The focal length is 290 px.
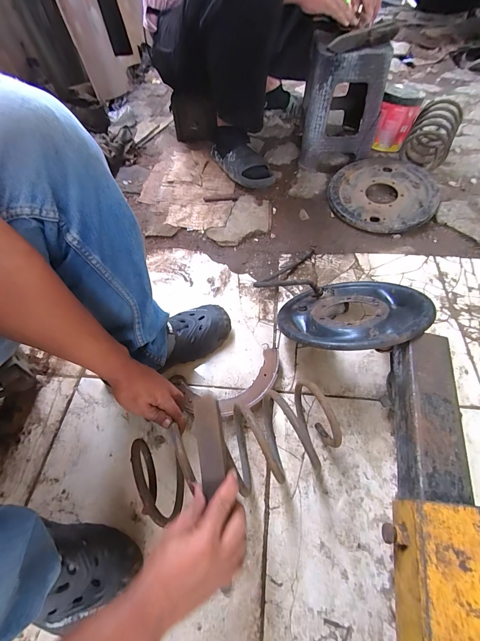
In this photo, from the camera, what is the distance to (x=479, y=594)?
0.921ft

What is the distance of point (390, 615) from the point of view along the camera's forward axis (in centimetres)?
39.2

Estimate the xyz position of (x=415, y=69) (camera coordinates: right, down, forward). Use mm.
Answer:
(848, -1211, 1400)

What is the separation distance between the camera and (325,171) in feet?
3.222

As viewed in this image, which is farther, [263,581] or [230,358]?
[230,358]

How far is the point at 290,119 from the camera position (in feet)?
3.899

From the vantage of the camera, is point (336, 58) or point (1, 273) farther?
point (336, 58)

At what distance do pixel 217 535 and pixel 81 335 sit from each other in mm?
270

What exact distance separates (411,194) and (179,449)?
0.904 m

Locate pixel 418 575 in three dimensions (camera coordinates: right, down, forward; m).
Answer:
(0.181, 0.259, 0.295)

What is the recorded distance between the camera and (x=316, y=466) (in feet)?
1.334

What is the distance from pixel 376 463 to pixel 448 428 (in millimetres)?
167

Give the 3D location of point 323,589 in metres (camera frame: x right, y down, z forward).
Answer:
(0.118, 0.380, 0.411)

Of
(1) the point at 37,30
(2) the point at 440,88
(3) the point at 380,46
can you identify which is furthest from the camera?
(2) the point at 440,88

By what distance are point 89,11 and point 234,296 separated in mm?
1318

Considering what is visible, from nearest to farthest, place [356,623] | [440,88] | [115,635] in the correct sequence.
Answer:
1. [115,635]
2. [356,623]
3. [440,88]

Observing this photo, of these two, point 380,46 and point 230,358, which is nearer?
point 230,358

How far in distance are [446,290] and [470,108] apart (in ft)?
3.275

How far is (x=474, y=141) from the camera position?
1009mm

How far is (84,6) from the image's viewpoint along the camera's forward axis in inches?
43.03

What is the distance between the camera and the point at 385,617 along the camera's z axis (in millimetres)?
392

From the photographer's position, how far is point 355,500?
46.6 centimetres

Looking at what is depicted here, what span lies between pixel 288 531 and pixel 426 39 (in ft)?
8.241
